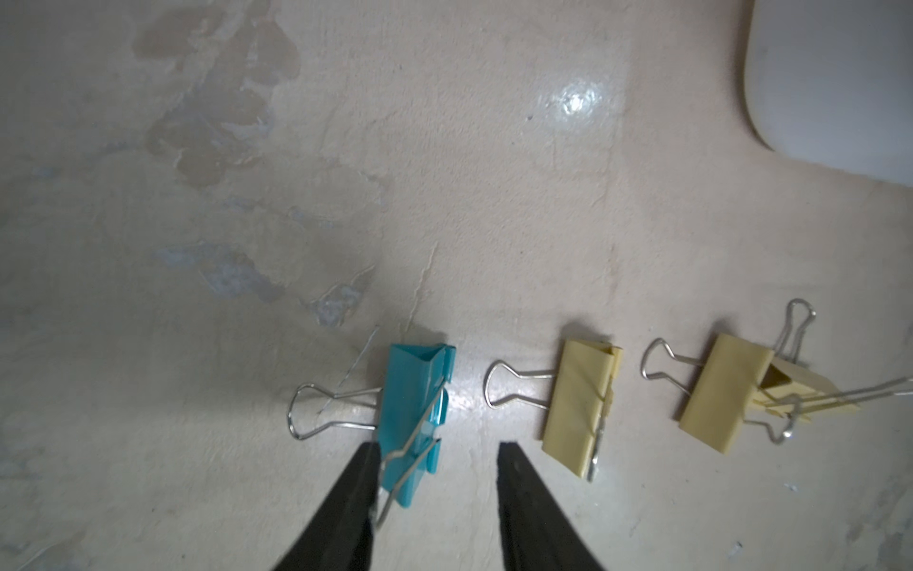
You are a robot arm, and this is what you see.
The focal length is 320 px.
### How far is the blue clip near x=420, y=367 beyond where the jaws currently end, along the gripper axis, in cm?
Around 2.3 centimeters

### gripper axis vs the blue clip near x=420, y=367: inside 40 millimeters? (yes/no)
Yes

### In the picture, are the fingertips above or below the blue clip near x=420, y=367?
Below

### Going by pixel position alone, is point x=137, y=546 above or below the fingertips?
Below

